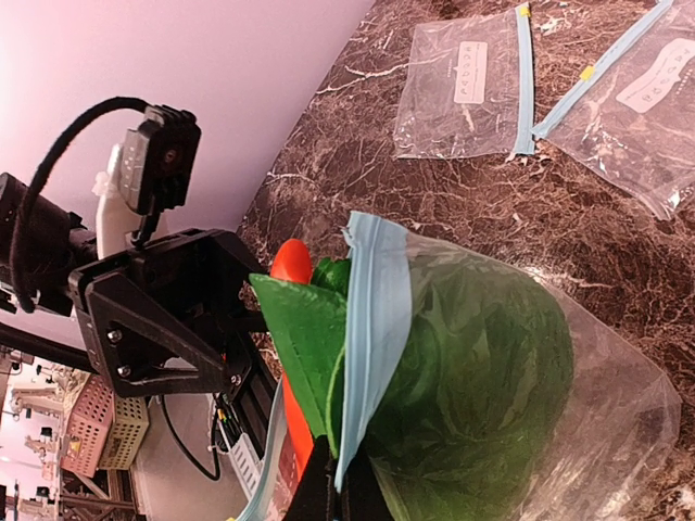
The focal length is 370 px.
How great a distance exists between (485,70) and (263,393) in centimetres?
41.5

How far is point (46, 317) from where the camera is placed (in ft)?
1.786

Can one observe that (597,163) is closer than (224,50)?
Yes

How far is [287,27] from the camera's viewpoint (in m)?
0.561

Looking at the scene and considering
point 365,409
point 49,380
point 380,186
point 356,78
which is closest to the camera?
point 365,409

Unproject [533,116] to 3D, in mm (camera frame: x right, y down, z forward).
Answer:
(160, -118, 259)

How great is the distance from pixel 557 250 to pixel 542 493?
0.505 feet

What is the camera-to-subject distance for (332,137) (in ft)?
1.592

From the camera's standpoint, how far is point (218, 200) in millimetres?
627

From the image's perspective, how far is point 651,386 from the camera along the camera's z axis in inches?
5.66

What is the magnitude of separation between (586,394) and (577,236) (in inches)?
3.96

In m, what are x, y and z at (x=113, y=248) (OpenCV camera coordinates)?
(-0.127, -0.007, 0.185)

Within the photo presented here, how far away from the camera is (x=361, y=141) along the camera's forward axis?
431 mm

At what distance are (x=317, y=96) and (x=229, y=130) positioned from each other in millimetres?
159

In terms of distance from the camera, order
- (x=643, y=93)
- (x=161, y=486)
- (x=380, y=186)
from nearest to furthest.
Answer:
(x=643, y=93) < (x=380, y=186) < (x=161, y=486)

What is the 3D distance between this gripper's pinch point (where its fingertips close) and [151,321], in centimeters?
10.0

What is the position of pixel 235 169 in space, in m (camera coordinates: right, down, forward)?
(-0.178, -0.159, 0.620)

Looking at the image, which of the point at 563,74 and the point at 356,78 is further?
the point at 356,78

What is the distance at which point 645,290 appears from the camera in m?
0.163

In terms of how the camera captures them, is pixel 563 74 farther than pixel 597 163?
Yes

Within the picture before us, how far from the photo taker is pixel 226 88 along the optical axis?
55.7 centimetres

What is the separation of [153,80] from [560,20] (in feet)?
1.850

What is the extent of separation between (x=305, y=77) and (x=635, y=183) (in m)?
0.568

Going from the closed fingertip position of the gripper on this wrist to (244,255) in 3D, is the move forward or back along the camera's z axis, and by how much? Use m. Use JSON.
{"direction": "forward", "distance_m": 0.126}

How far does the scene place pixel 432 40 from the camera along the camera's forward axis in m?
0.373

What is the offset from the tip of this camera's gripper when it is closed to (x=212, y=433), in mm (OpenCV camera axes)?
(-169, 181, 352)

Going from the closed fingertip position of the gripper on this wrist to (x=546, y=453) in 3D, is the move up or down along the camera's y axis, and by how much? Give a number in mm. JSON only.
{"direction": "down", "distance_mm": 61}
